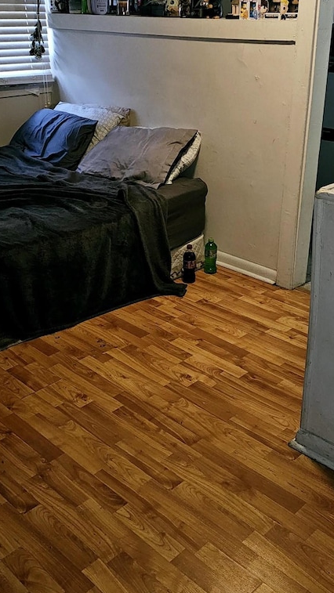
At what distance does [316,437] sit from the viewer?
83.8 inches

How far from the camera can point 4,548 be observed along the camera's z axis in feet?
5.97

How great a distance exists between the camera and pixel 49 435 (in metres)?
2.28

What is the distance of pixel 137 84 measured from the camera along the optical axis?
386 centimetres

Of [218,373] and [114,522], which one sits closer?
[114,522]

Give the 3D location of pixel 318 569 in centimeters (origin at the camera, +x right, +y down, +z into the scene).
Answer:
(44, 78, 174)

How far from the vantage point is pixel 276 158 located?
10.7 feet

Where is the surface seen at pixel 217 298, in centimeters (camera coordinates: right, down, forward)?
(29, 1, 335)

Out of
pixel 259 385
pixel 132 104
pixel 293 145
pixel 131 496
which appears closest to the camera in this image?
pixel 131 496

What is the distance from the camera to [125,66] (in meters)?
3.88

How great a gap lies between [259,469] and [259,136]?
6.37 feet

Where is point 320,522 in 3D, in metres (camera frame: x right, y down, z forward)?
(0.48, 0.71, 1.89)

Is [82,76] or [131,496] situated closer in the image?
[131,496]

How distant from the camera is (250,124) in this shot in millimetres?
3317

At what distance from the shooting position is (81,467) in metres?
2.13

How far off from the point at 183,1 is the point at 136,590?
3955 mm

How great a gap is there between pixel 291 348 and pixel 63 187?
62.1 inches

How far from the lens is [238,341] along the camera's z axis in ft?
9.51

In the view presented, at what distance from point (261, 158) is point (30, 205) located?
4.36 ft

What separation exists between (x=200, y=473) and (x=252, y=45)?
229cm

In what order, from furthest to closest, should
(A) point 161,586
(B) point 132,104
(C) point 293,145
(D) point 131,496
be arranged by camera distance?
(B) point 132,104
(C) point 293,145
(D) point 131,496
(A) point 161,586

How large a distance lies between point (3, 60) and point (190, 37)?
1504 mm
